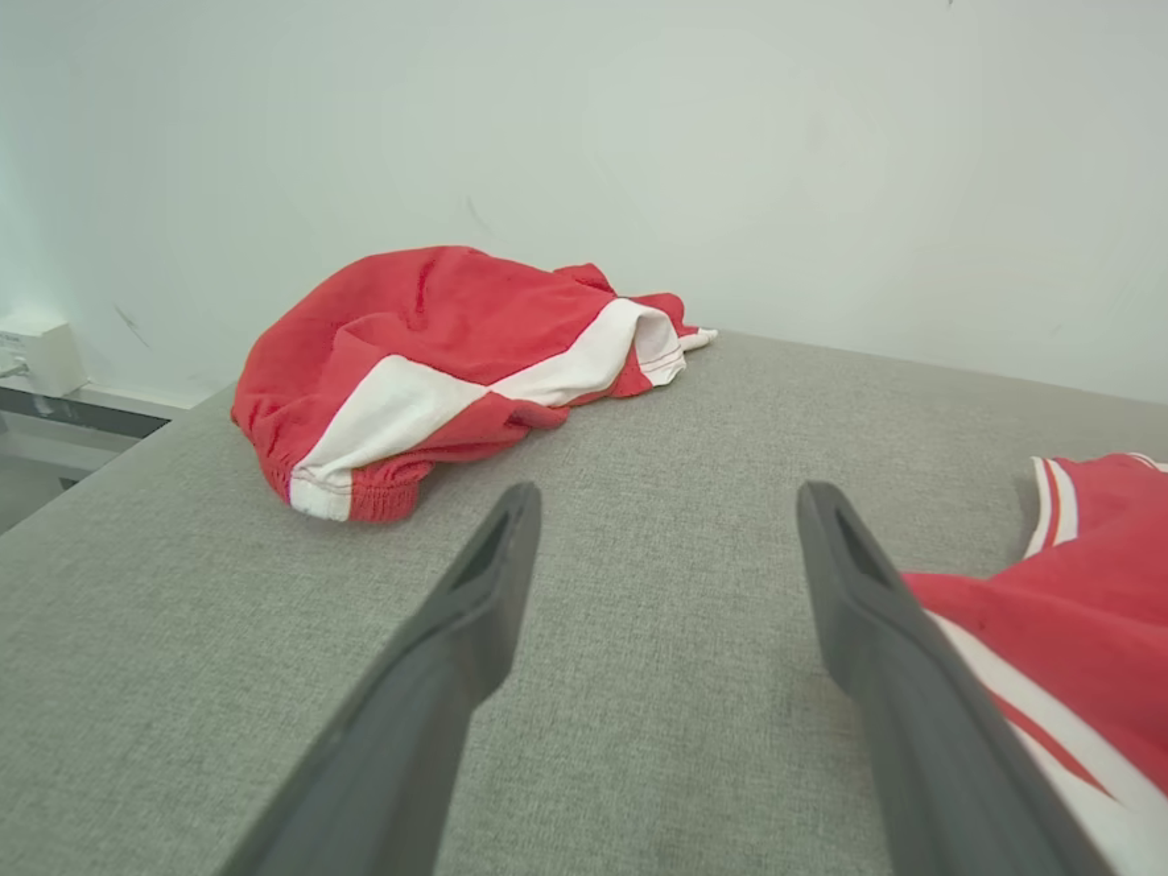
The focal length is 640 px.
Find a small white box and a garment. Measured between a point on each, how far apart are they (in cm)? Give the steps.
Small white box: at (29, 337), depth ≈ 74.0 cm
Garment: at (475, 327), depth ≈ 35.6 cm
Gap in the image plane ≈ 66.8 cm
Depth gap = 74.0 − 35.6 = 38.4 cm
Total distance = √(gap in the image plane² + depth gap²) = √(66.8² + 38.4²) = 77.1 cm
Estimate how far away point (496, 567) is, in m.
0.089
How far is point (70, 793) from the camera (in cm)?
17.5
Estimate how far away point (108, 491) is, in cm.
28.5
